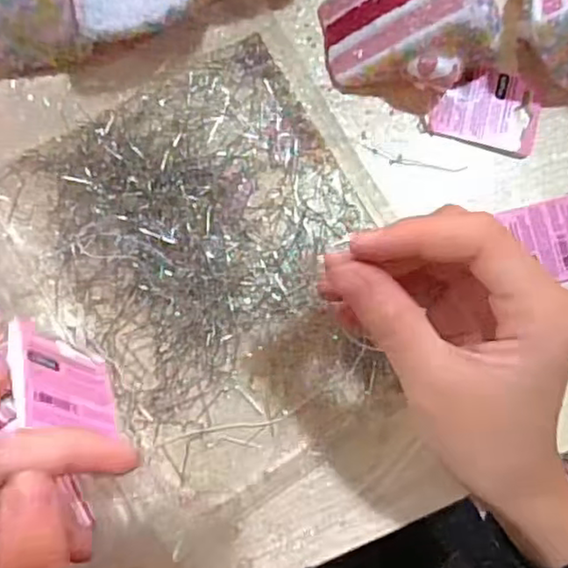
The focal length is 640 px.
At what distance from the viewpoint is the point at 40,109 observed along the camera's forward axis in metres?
0.336

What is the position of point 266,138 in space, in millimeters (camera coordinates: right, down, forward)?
(-8, -76, 339)

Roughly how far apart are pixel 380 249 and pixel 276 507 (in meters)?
0.169

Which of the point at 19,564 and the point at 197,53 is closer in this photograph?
the point at 19,564

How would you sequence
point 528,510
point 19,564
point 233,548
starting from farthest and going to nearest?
1. point 233,548
2. point 528,510
3. point 19,564

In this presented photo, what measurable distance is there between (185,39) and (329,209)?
4.55 inches

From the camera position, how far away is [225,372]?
32.9 cm

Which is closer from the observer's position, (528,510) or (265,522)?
(528,510)

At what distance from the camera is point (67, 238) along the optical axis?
32.9cm

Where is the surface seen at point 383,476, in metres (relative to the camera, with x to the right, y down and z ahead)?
(0.051, 0.098, 0.327)

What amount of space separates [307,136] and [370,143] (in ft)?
0.112

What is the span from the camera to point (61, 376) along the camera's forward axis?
273 mm

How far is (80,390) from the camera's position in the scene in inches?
10.82

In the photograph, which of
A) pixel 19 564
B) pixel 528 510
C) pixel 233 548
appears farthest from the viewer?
pixel 233 548

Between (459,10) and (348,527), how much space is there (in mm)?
255

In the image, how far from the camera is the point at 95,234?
329 mm

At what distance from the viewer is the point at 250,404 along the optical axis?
328mm

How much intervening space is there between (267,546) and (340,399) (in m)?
0.080

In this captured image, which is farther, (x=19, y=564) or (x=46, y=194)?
(x=46, y=194)

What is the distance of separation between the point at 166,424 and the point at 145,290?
0.067m

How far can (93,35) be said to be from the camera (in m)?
0.298

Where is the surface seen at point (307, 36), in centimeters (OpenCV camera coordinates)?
(1.3, -13.3, 34.4)

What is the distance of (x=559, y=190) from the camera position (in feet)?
1.109
